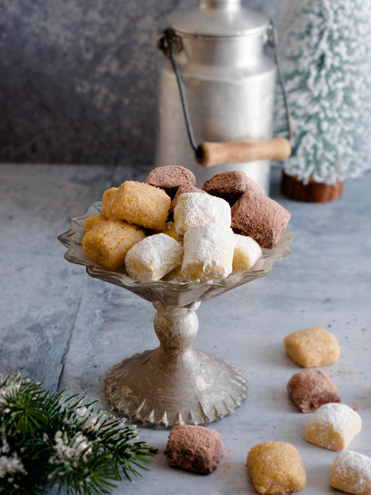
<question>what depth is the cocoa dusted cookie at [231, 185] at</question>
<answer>approx. 55 centimetres</answer>
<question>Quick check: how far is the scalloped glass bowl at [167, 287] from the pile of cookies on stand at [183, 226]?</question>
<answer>approx. 4 centimetres</answer>
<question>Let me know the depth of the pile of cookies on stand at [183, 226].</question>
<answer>approx. 51 centimetres</answer>
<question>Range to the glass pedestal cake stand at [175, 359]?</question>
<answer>approx. 58 centimetres</answer>
